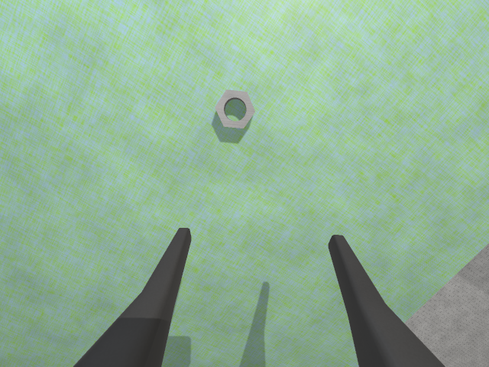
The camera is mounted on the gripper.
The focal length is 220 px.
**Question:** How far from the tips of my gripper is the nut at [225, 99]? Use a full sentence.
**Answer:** From the end effector fingertips to the nut at [225, 99] it is 12.7 cm.

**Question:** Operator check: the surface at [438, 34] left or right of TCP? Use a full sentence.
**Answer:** To bring the tool in line with the surface at [438, 34], nudge it right.

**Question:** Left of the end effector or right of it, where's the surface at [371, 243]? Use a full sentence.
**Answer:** Relative to the end effector, the surface at [371, 243] falls on the right.

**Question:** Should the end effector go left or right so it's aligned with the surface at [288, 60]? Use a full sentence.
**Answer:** From the hand's current position, the surface at [288, 60] is to the right.

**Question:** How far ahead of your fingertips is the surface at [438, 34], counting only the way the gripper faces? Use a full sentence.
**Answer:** Measured along the approach axis, the fingertips are short of the surface at [438, 34] by 16.3 cm.

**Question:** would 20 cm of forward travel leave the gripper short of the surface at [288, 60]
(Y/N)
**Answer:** N

